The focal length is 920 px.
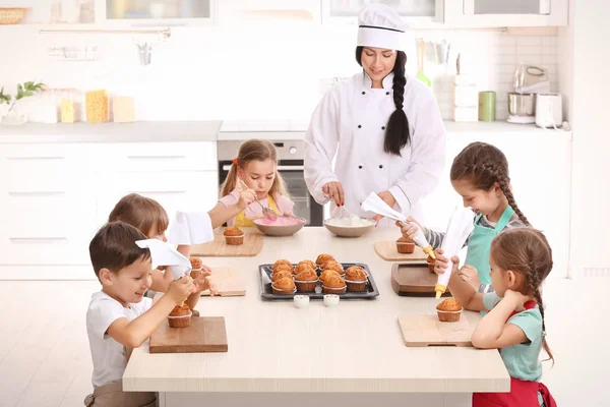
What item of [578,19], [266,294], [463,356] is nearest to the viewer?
[463,356]

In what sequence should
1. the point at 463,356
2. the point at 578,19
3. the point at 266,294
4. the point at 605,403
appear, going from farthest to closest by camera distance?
the point at 578,19, the point at 605,403, the point at 266,294, the point at 463,356

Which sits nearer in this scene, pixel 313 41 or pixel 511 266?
pixel 511 266

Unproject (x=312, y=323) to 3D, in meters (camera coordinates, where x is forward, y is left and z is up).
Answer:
(2.47, -0.02, -0.32)

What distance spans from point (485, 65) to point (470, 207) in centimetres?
364

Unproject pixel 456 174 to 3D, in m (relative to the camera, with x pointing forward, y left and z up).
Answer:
(3.02, -0.50, 0.10)

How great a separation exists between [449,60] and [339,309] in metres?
4.21

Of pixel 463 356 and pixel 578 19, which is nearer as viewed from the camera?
pixel 463 356

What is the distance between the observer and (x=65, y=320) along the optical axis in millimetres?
5172

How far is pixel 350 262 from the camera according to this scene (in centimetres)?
316

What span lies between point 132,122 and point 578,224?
121 inches

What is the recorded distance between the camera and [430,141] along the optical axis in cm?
390

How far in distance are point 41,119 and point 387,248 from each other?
3.86 metres

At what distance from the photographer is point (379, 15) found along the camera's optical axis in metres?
3.83

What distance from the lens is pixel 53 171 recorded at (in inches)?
230

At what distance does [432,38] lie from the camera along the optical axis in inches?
253

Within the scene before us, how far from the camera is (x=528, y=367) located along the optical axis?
97.3 inches

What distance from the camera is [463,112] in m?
6.32

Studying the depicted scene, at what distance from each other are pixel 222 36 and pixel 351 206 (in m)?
2.70

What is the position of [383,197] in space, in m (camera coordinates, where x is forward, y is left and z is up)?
(3.82, -0.33, 0.02)

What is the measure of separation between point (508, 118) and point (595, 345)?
211cm

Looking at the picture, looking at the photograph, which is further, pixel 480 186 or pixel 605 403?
pixel 605 403

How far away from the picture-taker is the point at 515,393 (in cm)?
248
